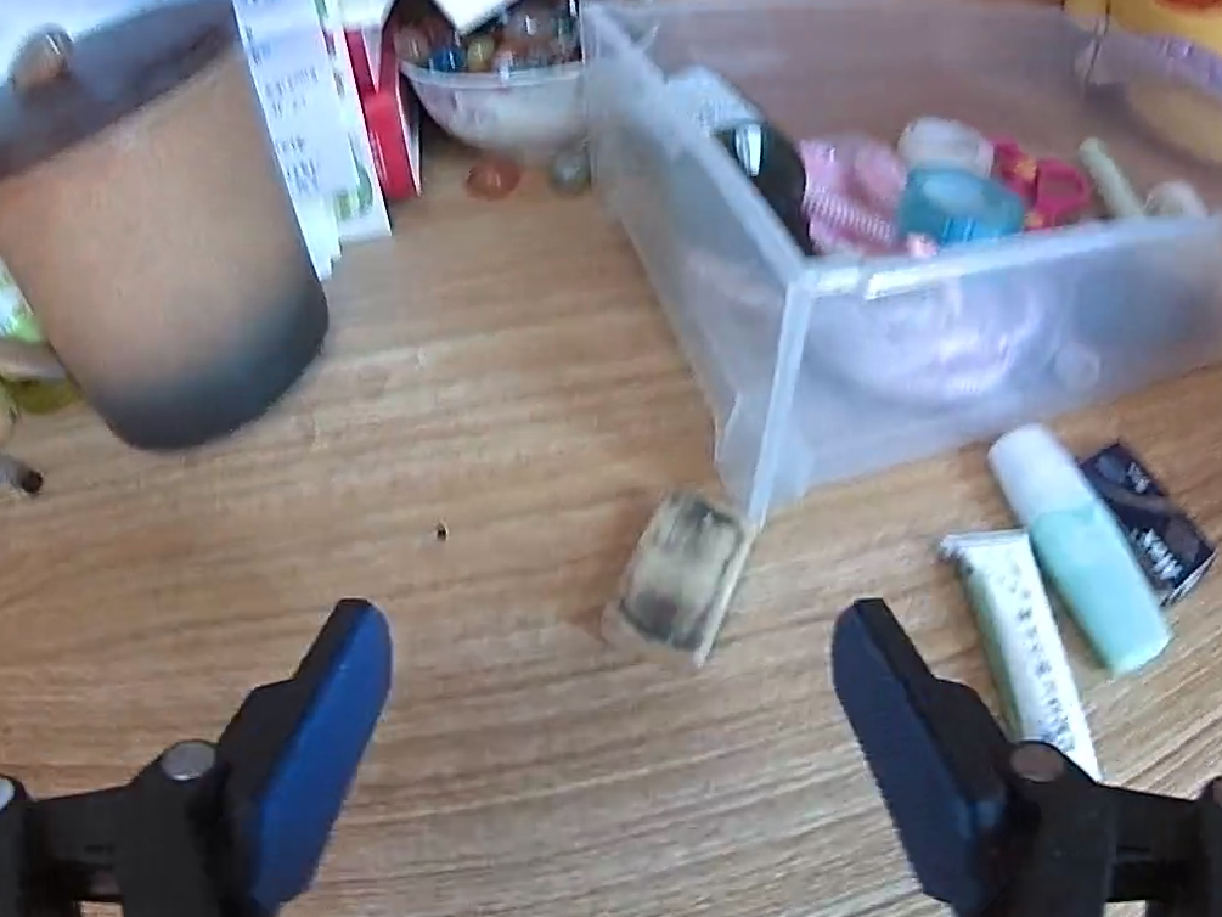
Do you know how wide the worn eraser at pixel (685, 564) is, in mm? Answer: 24 mm
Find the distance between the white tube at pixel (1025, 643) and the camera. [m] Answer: 0.142 m
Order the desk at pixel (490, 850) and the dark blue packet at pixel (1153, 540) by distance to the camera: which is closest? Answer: the desk
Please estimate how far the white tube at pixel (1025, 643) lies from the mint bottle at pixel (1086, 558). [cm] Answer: 3.2 cm
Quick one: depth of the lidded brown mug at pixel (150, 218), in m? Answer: 0.149 m
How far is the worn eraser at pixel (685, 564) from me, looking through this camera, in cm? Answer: 16.4 cm
